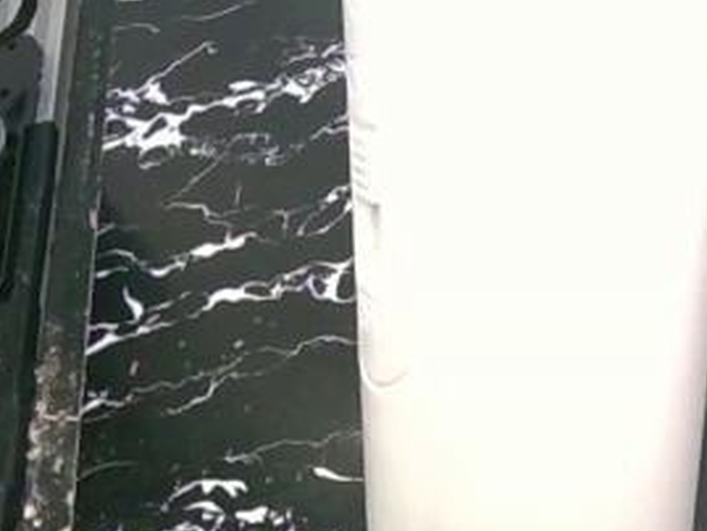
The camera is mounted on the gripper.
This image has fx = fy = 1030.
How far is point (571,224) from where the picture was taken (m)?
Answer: 0.080m.
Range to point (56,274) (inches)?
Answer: 23.4in.
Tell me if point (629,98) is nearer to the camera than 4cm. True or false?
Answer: False.
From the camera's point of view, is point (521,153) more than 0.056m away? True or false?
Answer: True.
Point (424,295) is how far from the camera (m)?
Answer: 0.085m.
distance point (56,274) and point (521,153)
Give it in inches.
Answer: 21.4in.
